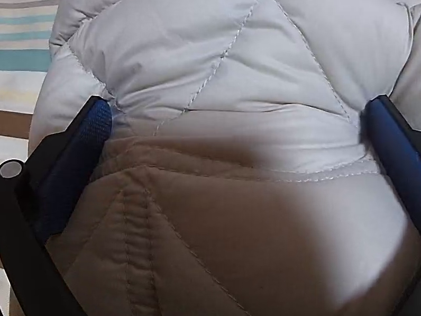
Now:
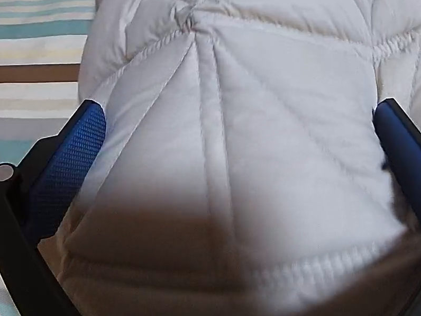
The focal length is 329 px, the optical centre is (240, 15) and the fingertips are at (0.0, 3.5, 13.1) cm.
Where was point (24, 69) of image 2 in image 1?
out of view
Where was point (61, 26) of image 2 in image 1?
[33, 58]
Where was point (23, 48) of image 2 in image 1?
out of view
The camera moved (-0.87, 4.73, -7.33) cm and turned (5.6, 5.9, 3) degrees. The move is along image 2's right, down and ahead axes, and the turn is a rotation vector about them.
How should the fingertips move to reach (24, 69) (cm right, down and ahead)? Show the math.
Match in image 1: out of view, so can't triangulate
Depth by eye ≈ 21.0 cm
Right of the camera ≈ -16.7 cm
Down from the camera ≈ 4.2 cm
From the fingertips = (right, down, depth) - fingertips = (-16.7, 4.2, 21.0) - (0.0, 3.5, 13.1) = (-16.7, 0.7, 7.9) cm
If I closed now, would that point be between the fingertips? no
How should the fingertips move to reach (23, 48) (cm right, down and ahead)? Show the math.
Match in image 1: out of view, so can't triangulate
Depth by eye ≈ 22.7 cm
Right of the camera ≈ -18.0 cm
Down from the camera ≈ 2.7 cm
From the fingertips = (right, down, depth) - fingertips = (-18.0, 2.7, 22.7) - (0.0, 3.5, 13.1) = (-18.0, -0.8, 9.6) cm
If I closed now, would that point be between the fingertips? no
